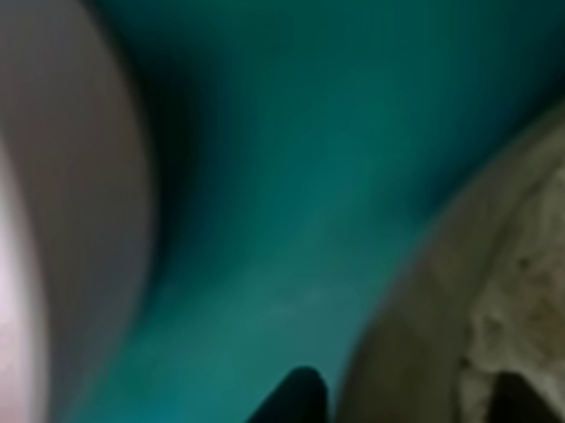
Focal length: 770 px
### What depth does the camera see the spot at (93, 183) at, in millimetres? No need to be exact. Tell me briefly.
The camera is 106 millimeters from the spot at (93, 183).

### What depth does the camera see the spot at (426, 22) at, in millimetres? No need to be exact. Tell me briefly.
The camera is 111 millimeters from the spot at (426, 22).

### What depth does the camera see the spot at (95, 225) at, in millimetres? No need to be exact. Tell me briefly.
The camera is 105 millimeters from the spot at (95, 225).

